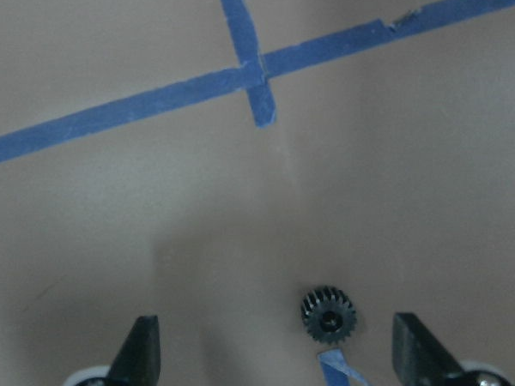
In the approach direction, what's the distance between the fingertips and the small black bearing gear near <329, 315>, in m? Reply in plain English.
The gripper's remaining advance to be level with the small black bearing gear near <329, 315> is 0.006 meters.
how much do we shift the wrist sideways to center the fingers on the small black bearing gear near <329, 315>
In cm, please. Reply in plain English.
Laterally, the small black bearing gear near <329, 315> lies away from the gripper tips by 2.4 centimeters to the right.
